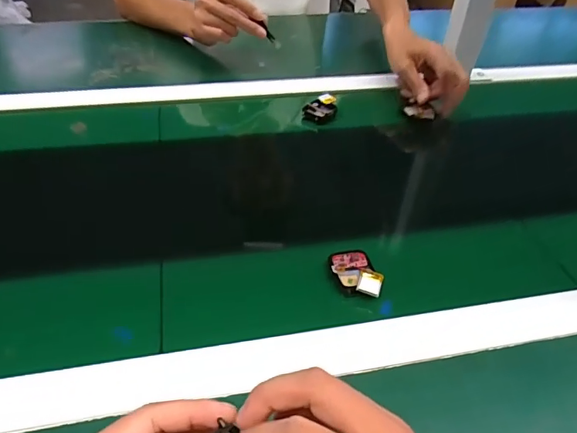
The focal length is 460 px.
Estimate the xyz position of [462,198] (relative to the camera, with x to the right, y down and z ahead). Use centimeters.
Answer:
(40.5, -4.3, 106.6)

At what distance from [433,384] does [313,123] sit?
1.215 ft

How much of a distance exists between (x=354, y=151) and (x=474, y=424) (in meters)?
0.827

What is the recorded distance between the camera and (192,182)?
1225mm

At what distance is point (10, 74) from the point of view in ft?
2.315

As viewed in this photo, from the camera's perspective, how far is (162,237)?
1282mm

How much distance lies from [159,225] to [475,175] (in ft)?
2.716

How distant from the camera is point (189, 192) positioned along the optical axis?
1236 mm

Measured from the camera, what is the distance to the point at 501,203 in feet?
3.339

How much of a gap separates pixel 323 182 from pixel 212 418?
2.993 ft

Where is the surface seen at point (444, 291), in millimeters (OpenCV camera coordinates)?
(307, 147, 902)

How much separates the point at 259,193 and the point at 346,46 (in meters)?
0.395

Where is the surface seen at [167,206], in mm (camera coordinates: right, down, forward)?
(-334, -27, 1263)

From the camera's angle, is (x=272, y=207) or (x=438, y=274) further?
(x=272, y=207)

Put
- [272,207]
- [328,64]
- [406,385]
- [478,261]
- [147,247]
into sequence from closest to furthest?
[406,385]
[478,261]
[328,64]
[272,207]
[147,247]

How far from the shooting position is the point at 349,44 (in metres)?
1.002

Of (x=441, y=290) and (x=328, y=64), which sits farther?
(x=328, y=64)

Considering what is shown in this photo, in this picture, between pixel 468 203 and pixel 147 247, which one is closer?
pixel 468 203

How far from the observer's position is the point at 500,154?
955 mm

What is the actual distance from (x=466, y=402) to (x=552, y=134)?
692mm

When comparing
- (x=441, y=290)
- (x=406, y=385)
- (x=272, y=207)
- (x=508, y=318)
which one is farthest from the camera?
(x=272, y=207)

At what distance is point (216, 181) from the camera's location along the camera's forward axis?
1197mm

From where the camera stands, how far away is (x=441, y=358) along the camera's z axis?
350mm
